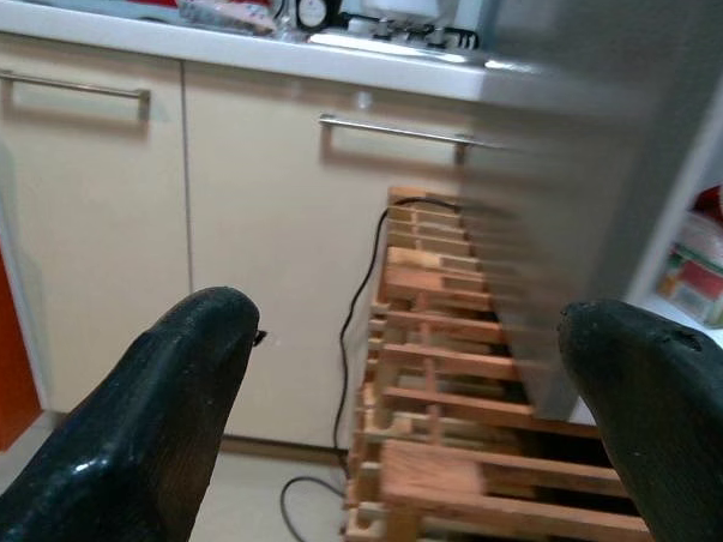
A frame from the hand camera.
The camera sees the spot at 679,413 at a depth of 6.9 cm.
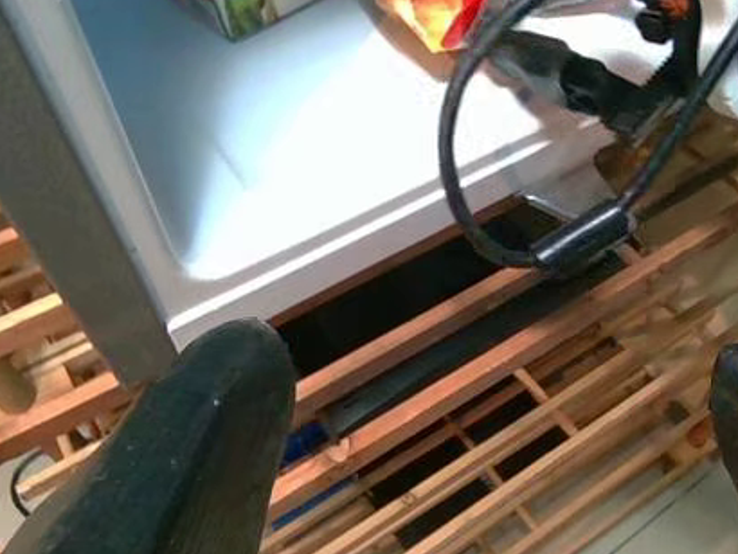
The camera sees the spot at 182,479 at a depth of 6.6 cm.
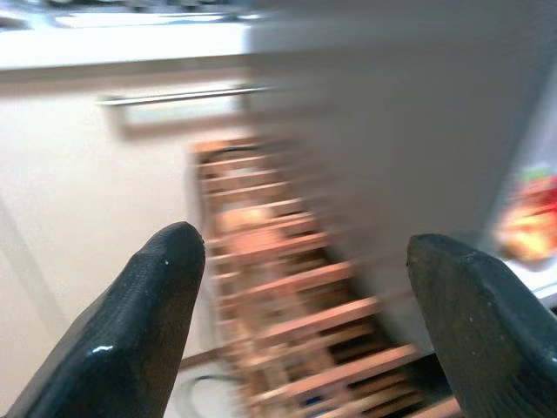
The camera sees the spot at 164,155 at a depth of 55.4 cm.
